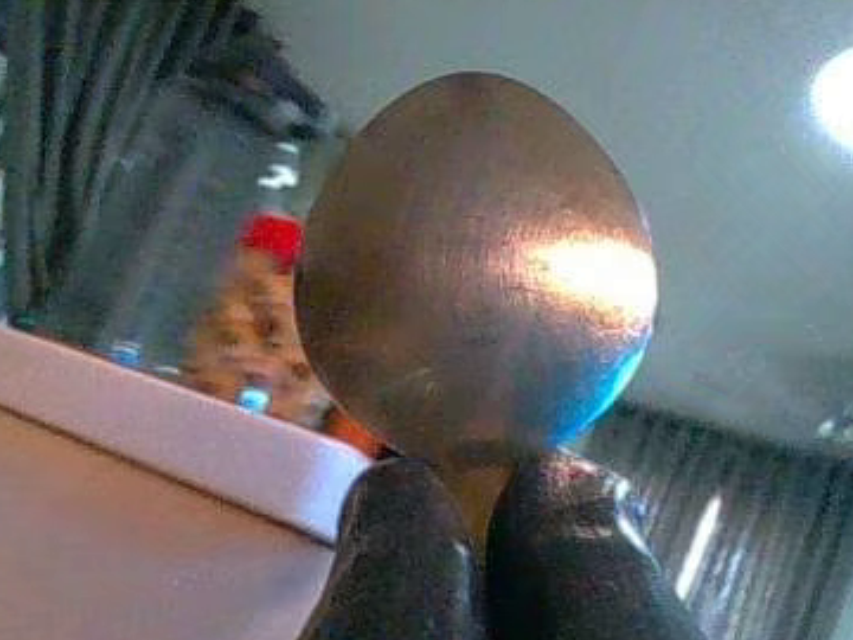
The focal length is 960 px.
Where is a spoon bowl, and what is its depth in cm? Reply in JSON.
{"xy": [477, 266], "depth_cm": 10.4}
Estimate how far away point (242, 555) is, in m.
0.40
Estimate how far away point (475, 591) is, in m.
0.07
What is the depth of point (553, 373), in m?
0.10
